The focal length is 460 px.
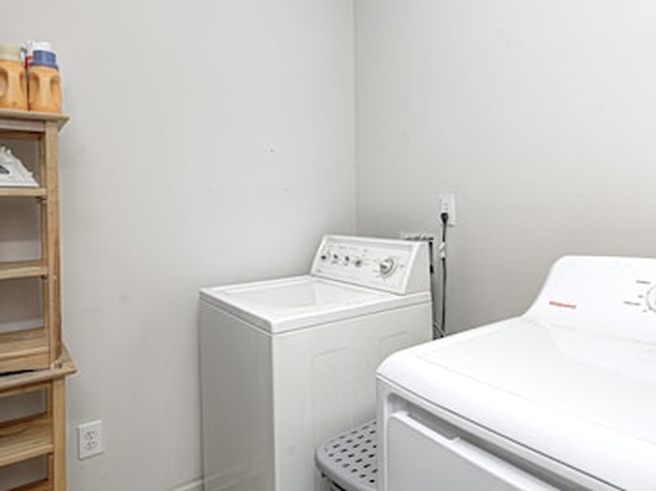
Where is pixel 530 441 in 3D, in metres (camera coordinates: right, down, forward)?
(0.27, 0.26, 0.61)

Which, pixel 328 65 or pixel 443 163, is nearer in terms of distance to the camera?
pixel 443 163

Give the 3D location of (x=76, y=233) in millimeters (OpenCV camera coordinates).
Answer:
(-828, -50, 1656)

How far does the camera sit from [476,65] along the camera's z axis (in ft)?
5.06

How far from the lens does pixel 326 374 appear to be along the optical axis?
4.53 ft

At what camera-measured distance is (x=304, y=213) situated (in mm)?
2109

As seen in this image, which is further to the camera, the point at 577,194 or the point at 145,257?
the point at 145,257

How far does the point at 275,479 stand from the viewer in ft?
4.37

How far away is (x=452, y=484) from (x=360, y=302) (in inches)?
30.5

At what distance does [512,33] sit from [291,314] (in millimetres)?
1132

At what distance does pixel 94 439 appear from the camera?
1747mm

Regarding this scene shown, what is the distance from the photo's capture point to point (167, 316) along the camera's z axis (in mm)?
1833

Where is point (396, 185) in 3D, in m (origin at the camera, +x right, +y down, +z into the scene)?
(0.31, -0.27, 1.96)

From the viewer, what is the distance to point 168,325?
6.03ft

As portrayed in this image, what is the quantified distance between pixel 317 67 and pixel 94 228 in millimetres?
1137

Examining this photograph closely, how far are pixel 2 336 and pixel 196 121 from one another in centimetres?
93

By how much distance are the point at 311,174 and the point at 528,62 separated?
41.6 inches

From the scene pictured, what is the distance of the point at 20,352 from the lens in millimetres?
1352

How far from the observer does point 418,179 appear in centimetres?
184

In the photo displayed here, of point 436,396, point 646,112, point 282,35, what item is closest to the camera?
point 436,396

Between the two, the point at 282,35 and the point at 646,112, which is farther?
the point at 282,35

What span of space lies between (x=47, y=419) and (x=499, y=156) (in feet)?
5.33

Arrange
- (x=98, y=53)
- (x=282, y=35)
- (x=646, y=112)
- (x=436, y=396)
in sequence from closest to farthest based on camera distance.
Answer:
(x=436, y=396), (x=646, y=112), (x=98, y=53), (x=282, y=35)
